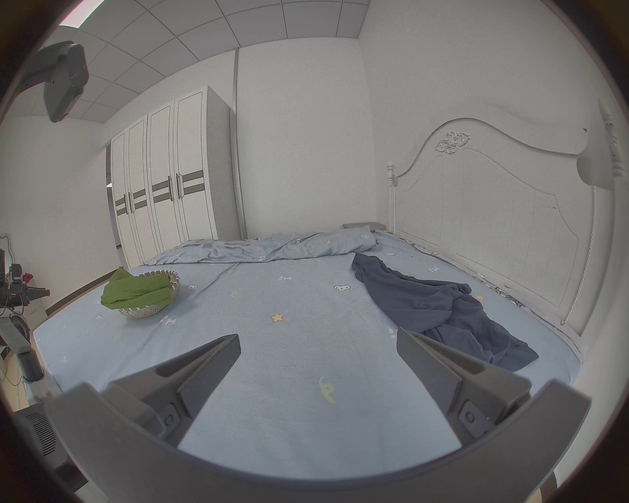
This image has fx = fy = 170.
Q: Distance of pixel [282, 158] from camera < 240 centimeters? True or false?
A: True.
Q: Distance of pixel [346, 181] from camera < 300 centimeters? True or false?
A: True.
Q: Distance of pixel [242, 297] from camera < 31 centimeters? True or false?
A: False.
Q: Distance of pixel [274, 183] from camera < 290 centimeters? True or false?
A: True.
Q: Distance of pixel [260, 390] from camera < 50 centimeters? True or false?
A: True.
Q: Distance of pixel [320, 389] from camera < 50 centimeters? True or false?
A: True.
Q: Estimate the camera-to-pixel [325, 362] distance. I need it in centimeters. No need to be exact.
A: 29 centimeters.
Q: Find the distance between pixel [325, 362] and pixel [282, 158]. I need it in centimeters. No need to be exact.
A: 191 centimeters.
